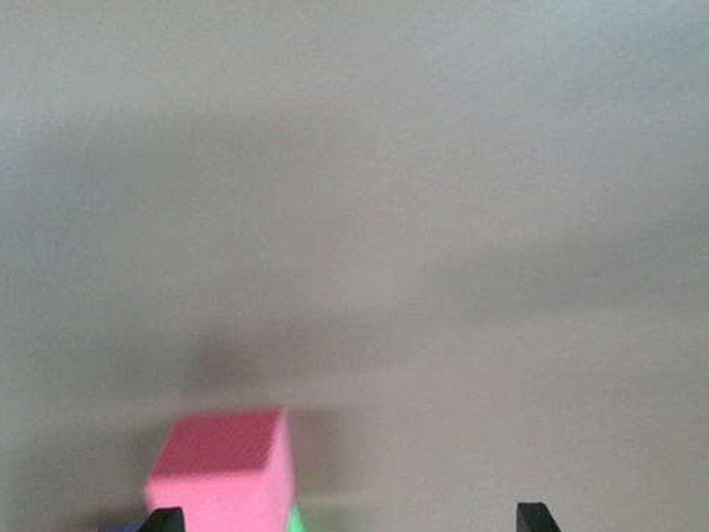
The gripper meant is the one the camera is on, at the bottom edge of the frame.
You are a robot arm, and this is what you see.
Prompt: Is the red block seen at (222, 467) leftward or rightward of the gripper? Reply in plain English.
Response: The red block seen at (222, 467) is positioned to the gripper's left.

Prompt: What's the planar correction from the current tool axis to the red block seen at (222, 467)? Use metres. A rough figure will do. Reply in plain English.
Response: To line the gripper up with the red block seen at (222, 467) in its own frame, it should move 0.07 m to the left and 0.03 m down.

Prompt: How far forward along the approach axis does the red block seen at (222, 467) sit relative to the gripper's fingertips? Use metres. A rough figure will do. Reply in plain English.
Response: Only counting the approach direction, the red block seen at (222, 467) is forward of the fingertip plane by 0.10 m.

